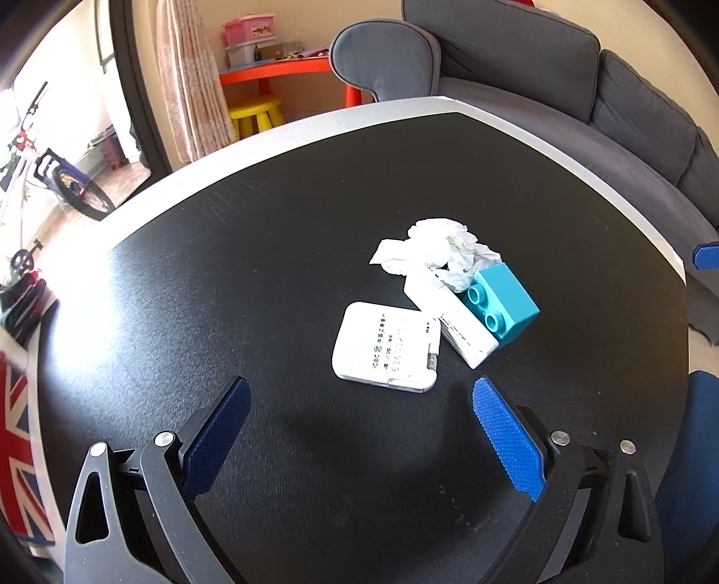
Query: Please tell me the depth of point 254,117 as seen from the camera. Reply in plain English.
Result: It's 100.2cm away.
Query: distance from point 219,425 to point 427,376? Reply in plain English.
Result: About 8.7cm, straight-line.
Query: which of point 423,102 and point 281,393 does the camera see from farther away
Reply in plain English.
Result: Point 423,102.
